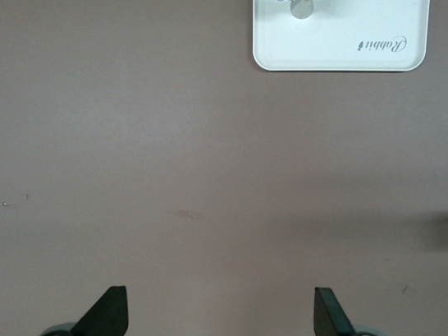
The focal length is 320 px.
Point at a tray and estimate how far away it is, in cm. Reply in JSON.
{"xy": [340, 51], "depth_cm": 57.0}
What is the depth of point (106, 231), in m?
0.624
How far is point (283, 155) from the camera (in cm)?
60.0
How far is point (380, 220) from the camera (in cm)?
61.6
